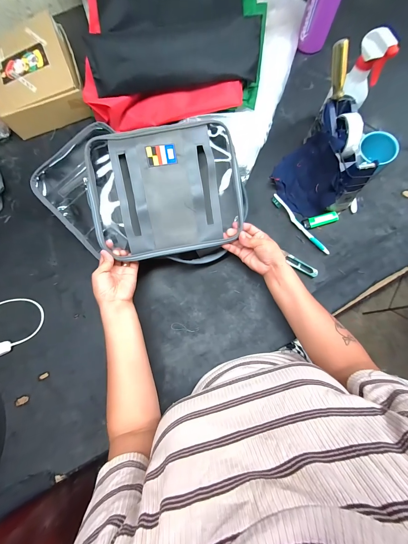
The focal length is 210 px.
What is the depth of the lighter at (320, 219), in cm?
49.3
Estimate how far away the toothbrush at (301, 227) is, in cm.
49.2
